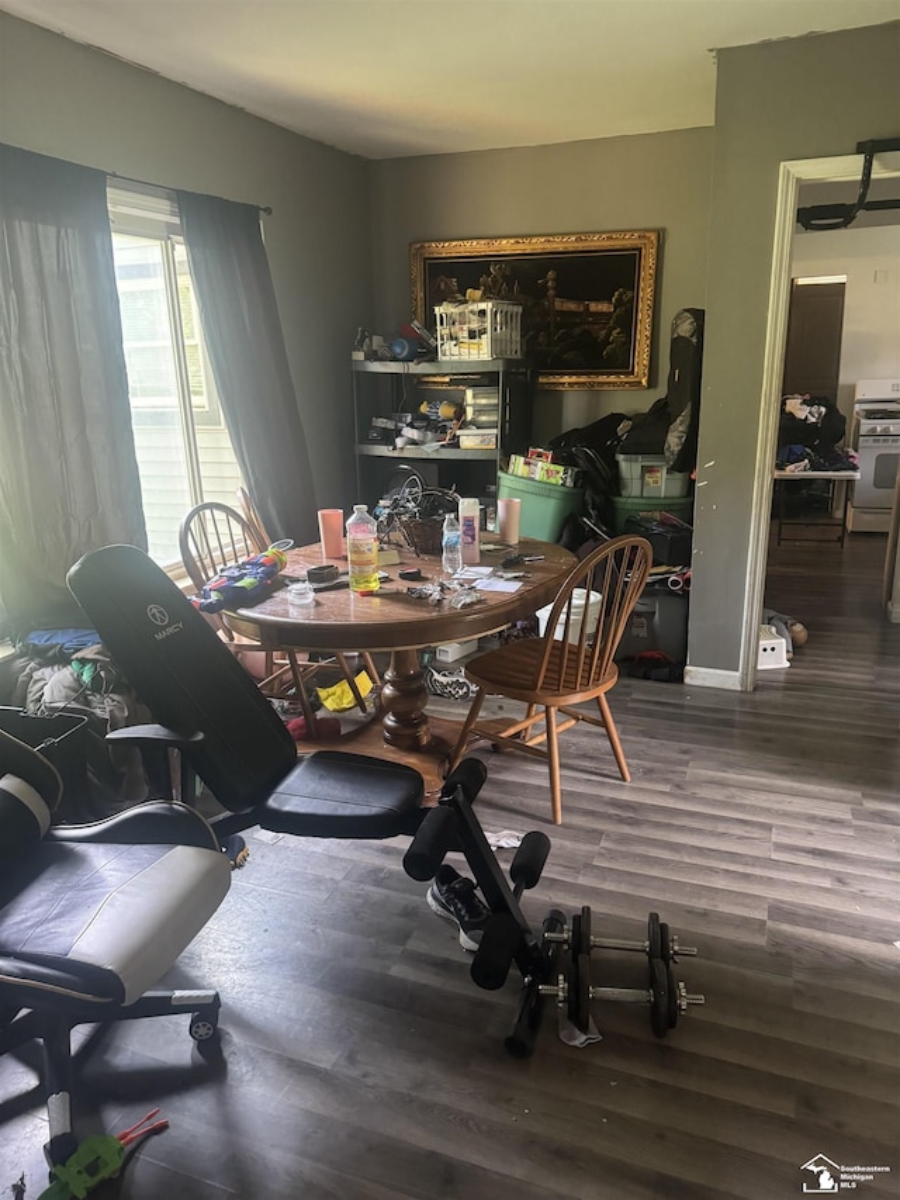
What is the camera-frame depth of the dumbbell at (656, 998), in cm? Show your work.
Opposite edges: (542, 993), (701, 994)
Physical size across the view ≈ 34.7 cm
Apparent size = √((701 − 542)² + (994 − 993)²) = 159 px
Focal length ≈ 830 px
Depth = focal length × physical size / apparent size = 830 × 34.7 / 159 = 181.1 cm
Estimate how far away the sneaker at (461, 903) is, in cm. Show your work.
Opposite edges: (443, 865), (475, 952)
Physical size across the view ≈ 23.6 cm
Apparent size = √((475 − 443)² + (952 − 865)²) = 93 px
Depth = focal length × physical size / apparent size = 830 × 23.6 / 93 = 210.6 cm
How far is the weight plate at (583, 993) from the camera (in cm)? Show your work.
Opposite edges: (582, 953), (582, 1033)
Physical size across the view ≈ 17.3 cm
Apparent size = 1033 − 953 = 80 px
Depth = focal length × physical size / apparent size = 830 × 17.3 / 80 = 179.5 cm
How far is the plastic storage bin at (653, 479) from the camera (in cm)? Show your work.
Opposite edges: (619, 476), (689, 478)
Physical size across the view ≈ 33.8 cm
Apparent size = √((689 − 619)² + (478 − 476)²) = 70 px
Depth = focal length × physical size / apparent size = 830 × 33.8 / 70 = 400.8 cm
